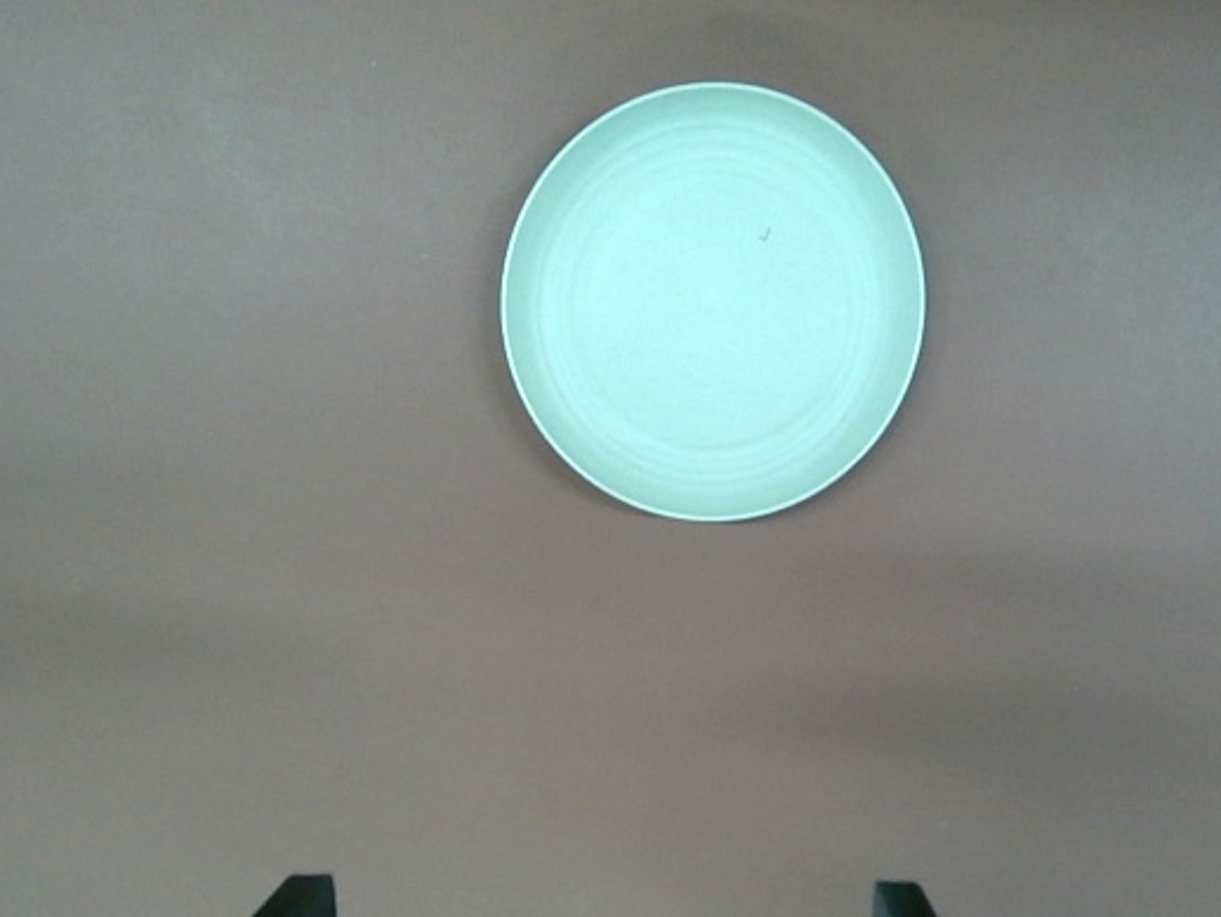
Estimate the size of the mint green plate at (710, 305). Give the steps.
True size ≈ 22.8 cm
Opposite edges: (714, 83), (714, 519)
Size in the image = 519 - 83 = 436 px
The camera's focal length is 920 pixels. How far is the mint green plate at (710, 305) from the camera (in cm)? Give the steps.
Depth = focal length × true size / size in the image = 920 × 22.8 / 436 = 48.1 cm
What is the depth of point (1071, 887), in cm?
60.0
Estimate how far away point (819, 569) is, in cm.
54.5
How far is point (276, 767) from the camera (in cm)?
57.5
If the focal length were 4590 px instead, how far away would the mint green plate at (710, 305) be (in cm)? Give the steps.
Depth = focal length × true size / size in the image = 4590 × 22.8 / 436 = 240.0 cm
